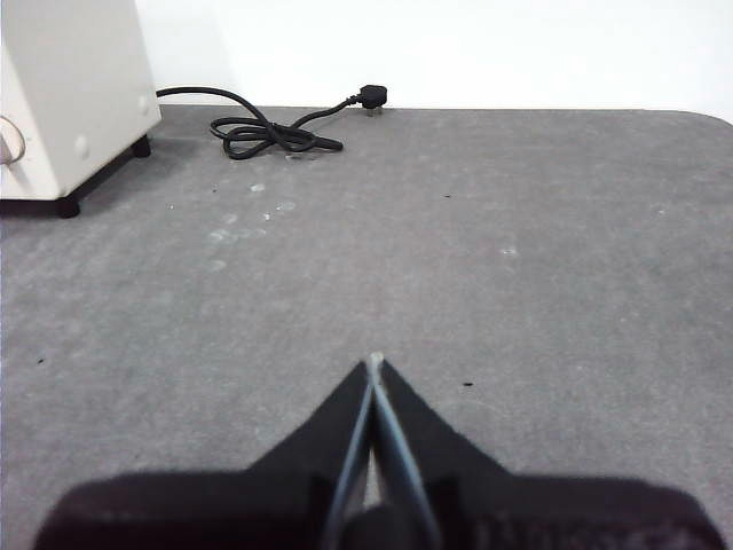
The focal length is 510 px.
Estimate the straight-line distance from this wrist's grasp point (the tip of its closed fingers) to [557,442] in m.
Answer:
0.162

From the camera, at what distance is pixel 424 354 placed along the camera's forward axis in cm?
30.6

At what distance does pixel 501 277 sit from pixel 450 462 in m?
0.304

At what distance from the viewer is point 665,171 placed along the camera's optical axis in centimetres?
53.8

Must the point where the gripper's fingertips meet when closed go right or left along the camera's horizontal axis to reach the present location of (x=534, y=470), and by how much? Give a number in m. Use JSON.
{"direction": "right", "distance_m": 0.074}

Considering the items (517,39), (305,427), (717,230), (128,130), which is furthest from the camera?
(517,39)

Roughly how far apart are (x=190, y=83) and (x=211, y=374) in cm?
56.6

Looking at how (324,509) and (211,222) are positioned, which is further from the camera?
(211,222)

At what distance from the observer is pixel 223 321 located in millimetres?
332

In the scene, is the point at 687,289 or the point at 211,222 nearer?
the point at 687,289

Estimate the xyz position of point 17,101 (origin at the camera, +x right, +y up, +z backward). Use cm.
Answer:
(-25.6, 12.3, -36.9)

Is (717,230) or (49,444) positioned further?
(717,230)

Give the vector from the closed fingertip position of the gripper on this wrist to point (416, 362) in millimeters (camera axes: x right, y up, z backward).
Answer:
(24, -26, -167)

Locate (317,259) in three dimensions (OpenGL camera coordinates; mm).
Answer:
(-44, 11, -395)

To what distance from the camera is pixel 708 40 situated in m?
0.651

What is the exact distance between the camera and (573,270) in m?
0.381

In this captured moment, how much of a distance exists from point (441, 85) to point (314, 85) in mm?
175

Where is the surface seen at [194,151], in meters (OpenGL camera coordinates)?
(-0.203, 0.136, -0.579)

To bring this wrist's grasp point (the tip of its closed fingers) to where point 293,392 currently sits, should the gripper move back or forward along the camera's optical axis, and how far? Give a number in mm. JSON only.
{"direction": "forward", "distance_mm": 148}

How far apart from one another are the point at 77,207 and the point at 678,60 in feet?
2.357

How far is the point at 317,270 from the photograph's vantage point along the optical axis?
1.250 ft

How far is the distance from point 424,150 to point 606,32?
29.5 centimetres

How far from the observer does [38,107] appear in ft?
1.256

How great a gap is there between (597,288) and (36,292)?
38.8cm

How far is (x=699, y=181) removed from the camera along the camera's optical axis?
516 mm

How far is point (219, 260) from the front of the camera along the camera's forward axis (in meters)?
0.392

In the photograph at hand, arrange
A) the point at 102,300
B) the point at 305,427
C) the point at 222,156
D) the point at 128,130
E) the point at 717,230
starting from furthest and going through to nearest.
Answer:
the point at 222,156, the point at 128,130, the point at 717,230, the point at 102,300, the point at 305,427
